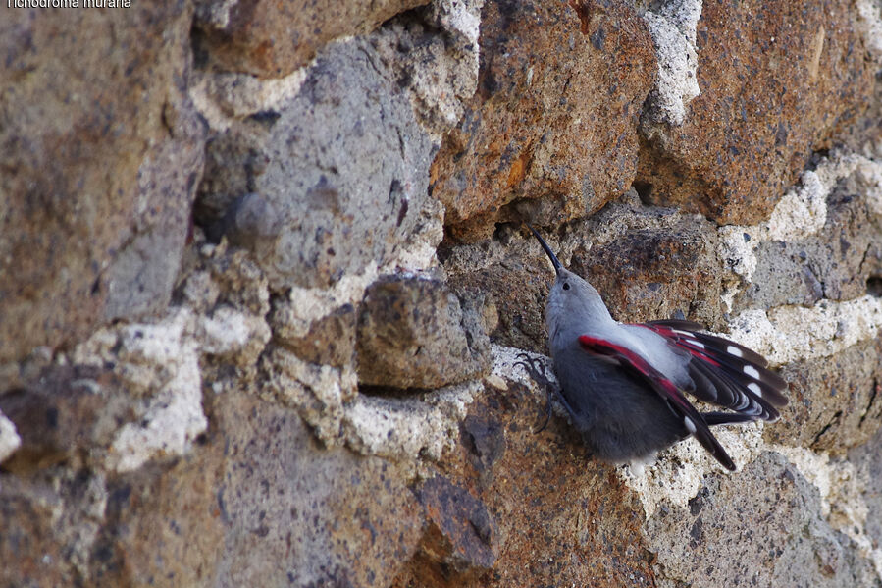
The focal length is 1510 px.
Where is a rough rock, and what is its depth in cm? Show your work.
Location: (322, 175)
Endpoints: (253, 251), (396, 90)
Span in the image = sqrt((396 - 253)^2 + (251 - 90)^2) = 215 px
Real span: about 9.9 cm
Depth = focal length * real span / span in the image = 1510 * 9.9 / 215 = 69.5 cm
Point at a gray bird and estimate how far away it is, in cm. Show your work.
Location: (648, 375)
Endpoints: (549, 336), (771, 420)
Span in the image = sqrt((771 - 549)^2 + (420 - 336)^2) = 237 px
Real span: about 13.3 cm
Depth = focal length * real span / span in the image = 1510 * 13.3 / 237 = 84.7 cm
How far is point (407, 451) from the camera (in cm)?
72.9
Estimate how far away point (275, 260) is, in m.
0.67
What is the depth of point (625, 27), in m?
0.85
